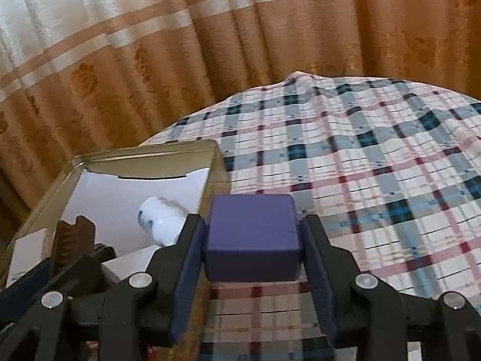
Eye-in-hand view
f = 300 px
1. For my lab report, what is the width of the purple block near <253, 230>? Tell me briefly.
0.035 metres or so.
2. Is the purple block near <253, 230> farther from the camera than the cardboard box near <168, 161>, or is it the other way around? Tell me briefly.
The cardboard box is further.
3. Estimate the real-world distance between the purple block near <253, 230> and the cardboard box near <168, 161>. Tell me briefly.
Just about 0.229 metres.
